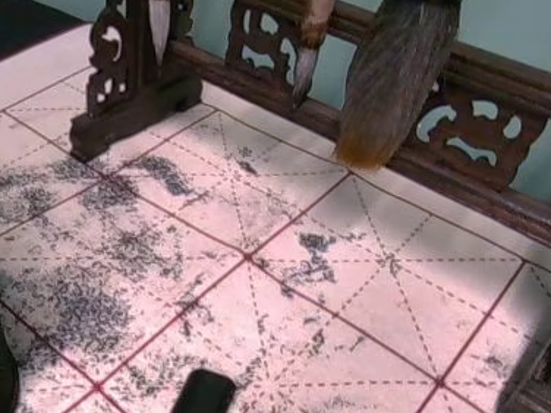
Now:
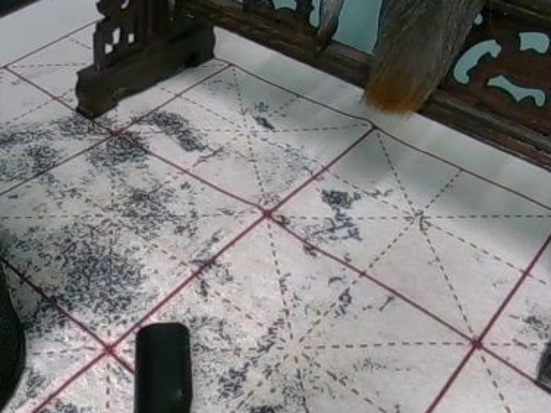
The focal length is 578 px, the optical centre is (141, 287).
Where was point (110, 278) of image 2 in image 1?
[99, 319]
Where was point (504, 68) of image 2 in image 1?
[460, 130]
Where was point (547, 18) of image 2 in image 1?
[493, 90]
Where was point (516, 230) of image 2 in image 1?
[480, 273]
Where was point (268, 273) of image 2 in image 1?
[247, 314]
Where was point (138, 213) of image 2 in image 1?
[127, 255]
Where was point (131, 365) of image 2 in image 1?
[117, 402]
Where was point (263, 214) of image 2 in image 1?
[243, 257]
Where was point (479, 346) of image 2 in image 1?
[442, 385]
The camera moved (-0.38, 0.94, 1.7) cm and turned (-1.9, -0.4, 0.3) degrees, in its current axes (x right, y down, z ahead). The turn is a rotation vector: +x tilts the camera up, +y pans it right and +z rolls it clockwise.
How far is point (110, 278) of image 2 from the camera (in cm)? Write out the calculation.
Match in image 1: (99, 319)
Lens distortion: small
With the camera's turn undone = (99, 319) rotated by (1.9, 0.4, -0.3) degrees = (103, 300)
Disparity in y = 300 - 278 = 22 px
Pixels from centre = 300 - 287 = 13 px
Depth = (focal length · move down - pixels from centre · move ahead) / disparity = (578 · 0.94 - 13 · 1.7) / 22 = (543.32 - 22.1) / 22 = 521.22 / 22 = 23.7 cm
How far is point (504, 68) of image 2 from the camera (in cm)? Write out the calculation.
Match in image 1: (460, 130)
Lens distortion: too large to triangulate
Estimated depth ≈ 20.5 cm
